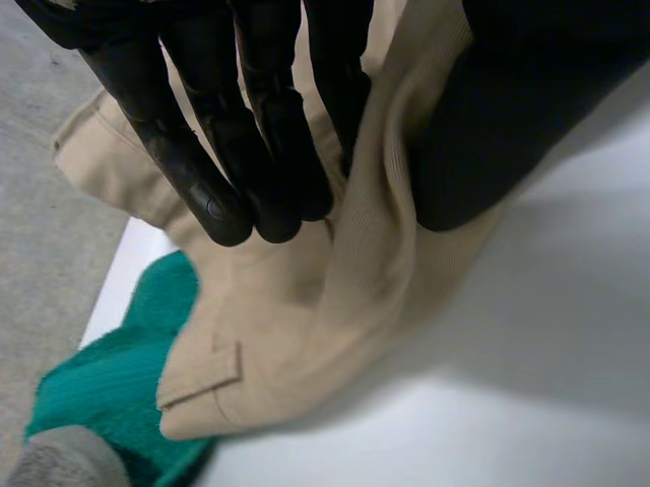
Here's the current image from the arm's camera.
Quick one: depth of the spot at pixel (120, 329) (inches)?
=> Approximately 10.5 in.
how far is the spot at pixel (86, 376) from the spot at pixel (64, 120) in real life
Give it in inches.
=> Approximately 16.9 in.
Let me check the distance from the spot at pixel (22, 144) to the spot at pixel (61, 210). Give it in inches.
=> Approximately 3.5 in.
